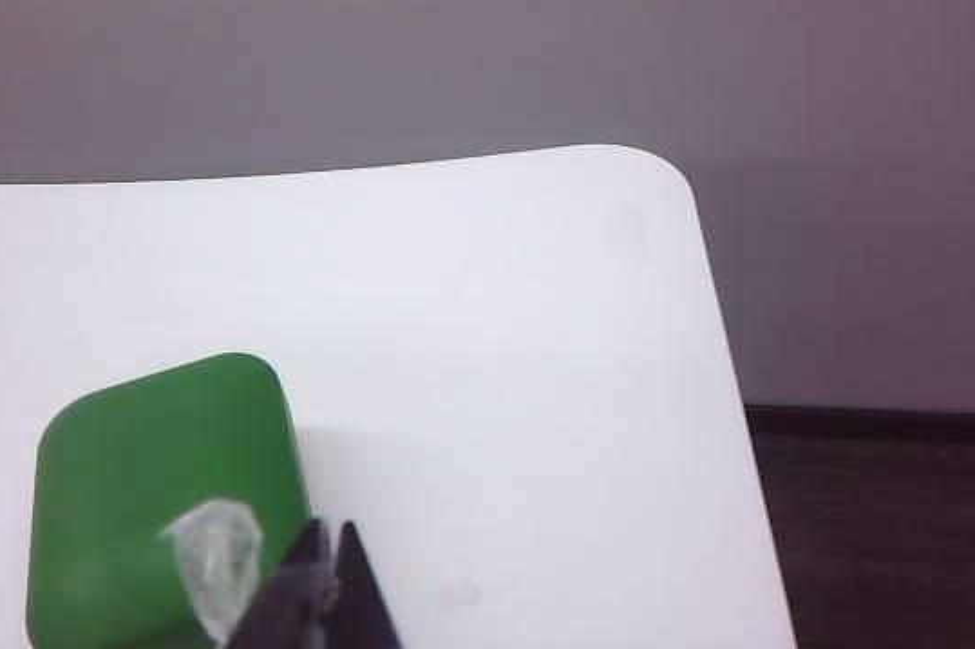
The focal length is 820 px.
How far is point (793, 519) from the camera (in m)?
1.143
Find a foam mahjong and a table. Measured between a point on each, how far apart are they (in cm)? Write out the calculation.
Foam mahjong: pixel (151, 498), depth ≈ 25.2 cm
Table: pixel (507, 358), depth ≈ 36.7 cm
Difference in the image plane ≈ 12.5 cm
Depth difference = 36.7 - 25.2 = 11.5 cm
Straight-line distance = sqrt(difference in the image plane^2 + depth difference^2) = sqrt(12.5^2 + 11.5^2) = 17.0 cm
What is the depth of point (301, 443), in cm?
34.4
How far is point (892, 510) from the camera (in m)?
1.137
